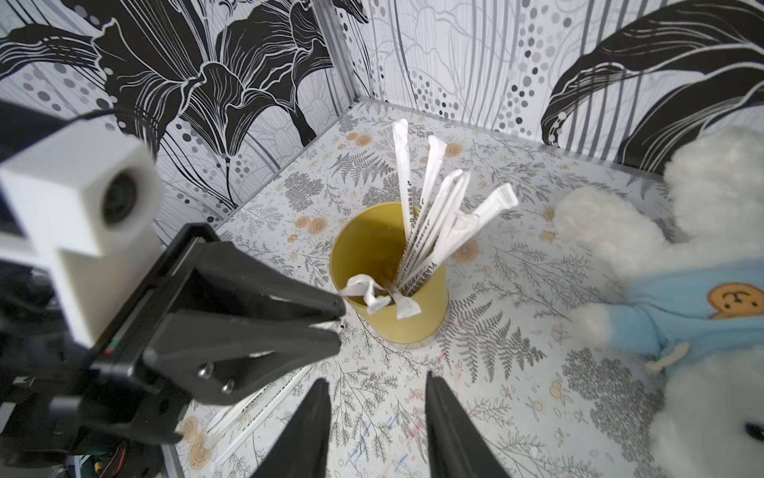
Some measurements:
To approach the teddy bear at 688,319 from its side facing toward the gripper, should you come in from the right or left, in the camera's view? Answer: left
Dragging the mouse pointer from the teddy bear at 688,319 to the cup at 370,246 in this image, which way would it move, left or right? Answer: left
